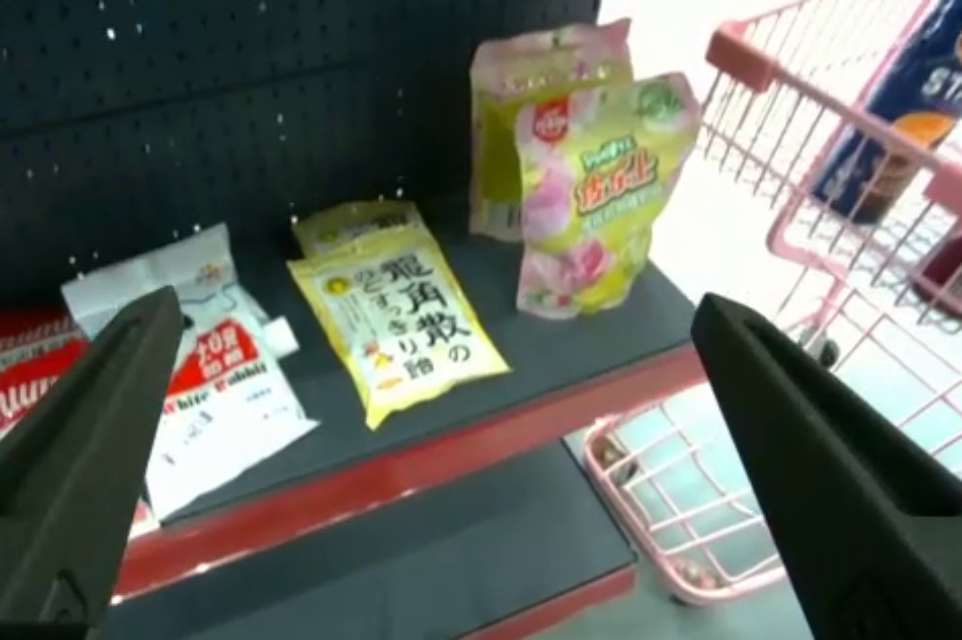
Question: how wide the yellow bag located at (381, 290) is?
(A) 2.7 inches (B) 5.0 inches (C) 9.2 inches
Answer: B

Question: From where this photo was taken, how far away is the yellow bag located at (381, 290)?
(A) 6.7 inches (B) 23.3 inches (C) 43.3 inches (D) 12.5 inches
Answer: B

